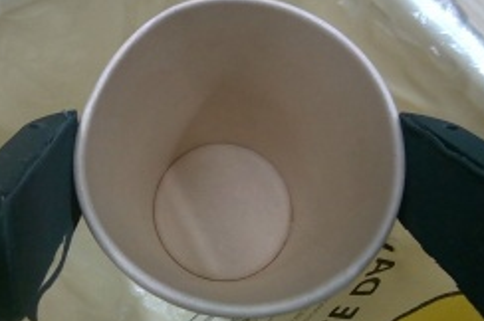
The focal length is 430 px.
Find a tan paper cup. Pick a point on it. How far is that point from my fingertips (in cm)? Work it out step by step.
Where the fingertips would meet: at (231, 139), depth ≈ 11.2 cm
Tan paper cup: at (241, 145), depth ≈ 17.1 cm
Ahead = object depth − fingertip depth = 17.1 − 11.2 = 5.9 cm
Right of the fingertips ≈ 0.9 cm
Down from the fingertips ≈ 0.7 cm
Straight-line distance = √(ahead² + right² + down²) = √(5.9² + 0.9² + 0.7²) = 6.0 cm
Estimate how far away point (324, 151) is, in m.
0.126
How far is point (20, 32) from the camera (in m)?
0.132
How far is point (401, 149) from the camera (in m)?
0.090
